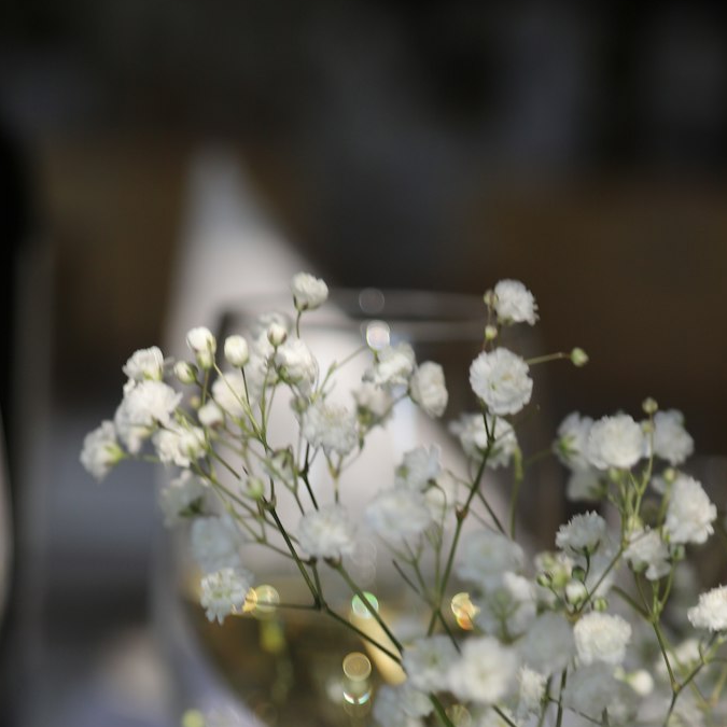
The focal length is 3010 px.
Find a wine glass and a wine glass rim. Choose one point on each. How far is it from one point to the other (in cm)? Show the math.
Wine glass: pixel (303, 644), depth ≈ 76.0 cm
Wine glass rim: pixel (372, 308), depth ≈ 80.1 cm
Difference in the image plane ≈ 9.2 cm
Depth difference = 80.1 - 76.0 = 4.1 cm
Distance = √(difference in the image plane² + depth difference²) = √(9.2² + 4.1²) = 10.1 cm
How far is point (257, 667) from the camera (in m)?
0.770
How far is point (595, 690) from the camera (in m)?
0.548
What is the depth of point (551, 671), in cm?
54.3
